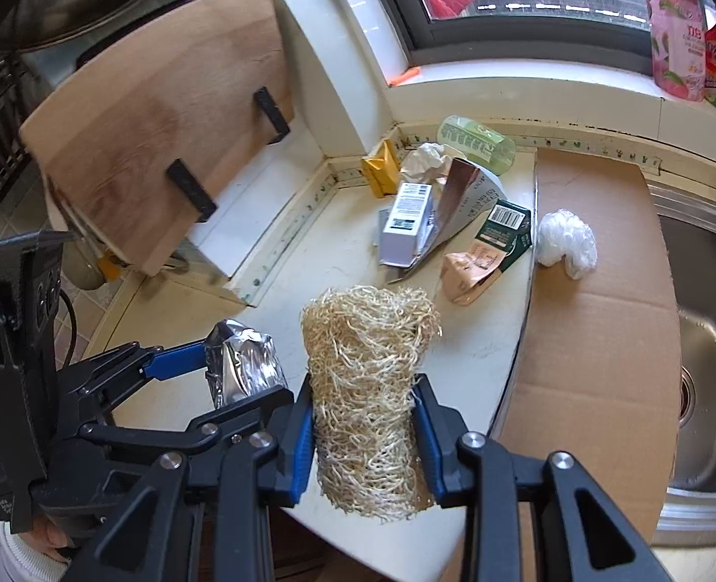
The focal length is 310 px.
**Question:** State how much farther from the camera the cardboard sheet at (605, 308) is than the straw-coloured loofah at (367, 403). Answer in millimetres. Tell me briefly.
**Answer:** The cardboard sheet at (605, 308) sits 126mm further back.

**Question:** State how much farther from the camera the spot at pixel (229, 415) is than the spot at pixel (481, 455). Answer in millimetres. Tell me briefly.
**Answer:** The spot at pixel (229, 415) sits 54mm further back.

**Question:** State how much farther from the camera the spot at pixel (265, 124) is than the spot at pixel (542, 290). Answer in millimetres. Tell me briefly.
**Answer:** The spot at pixel (265, 124) sits 103mm further back.

